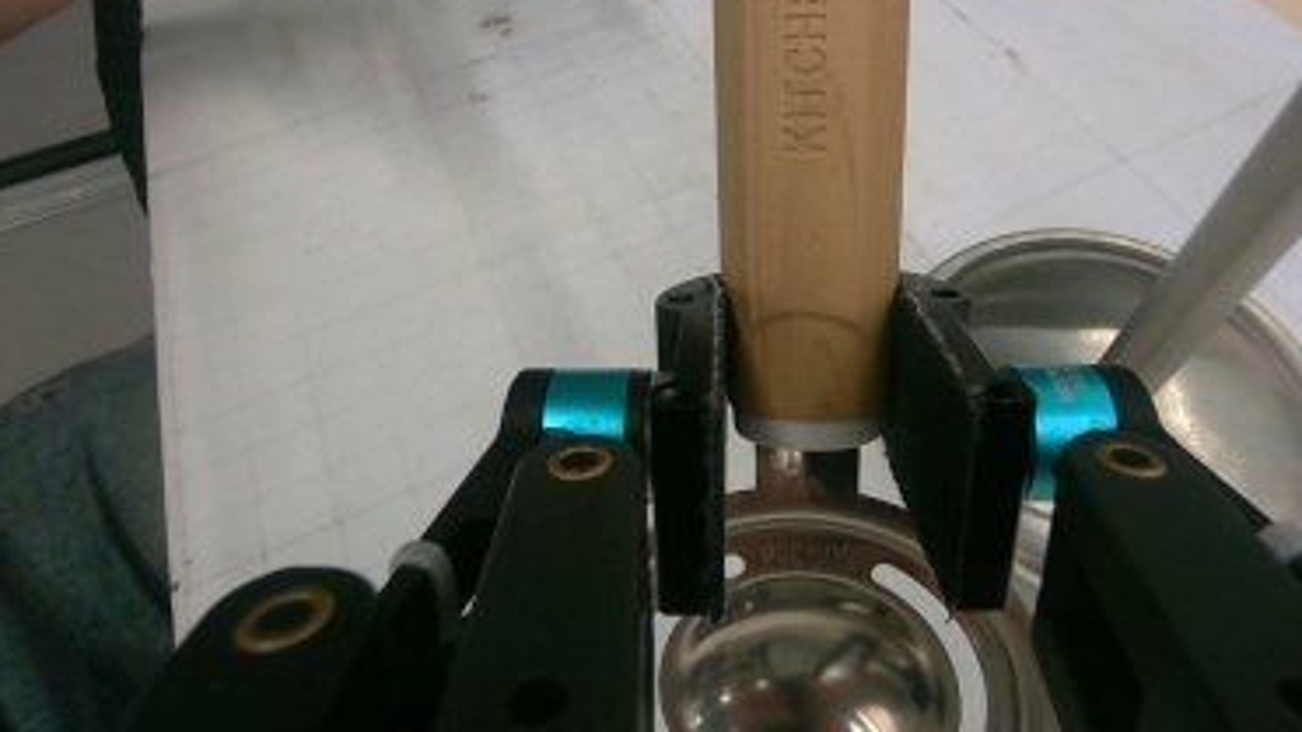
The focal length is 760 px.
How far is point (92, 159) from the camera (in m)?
1.40
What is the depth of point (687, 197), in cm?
31.3
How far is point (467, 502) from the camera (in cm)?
6.8
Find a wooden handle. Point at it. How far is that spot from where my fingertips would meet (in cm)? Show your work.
Where the fingertips would meet: pixel (787, 355), depth ≈ 11.2 cm
Wooden handle: pixel (810, 155), depth ≈ 8.9 cm
Forward = object depth - fingertip depth = 8.9 - 11.2 = -2.3 cm
Right of the fingertips ≈ 0.1 cm
Down from the fingertips ≈ -2.5 cm
Total distance = sqrt(forward^2 + right^2 + down^2) = sqrt((-2.3)^2 + 0.1^2 + (-2.5)^2) = 3.4 cm
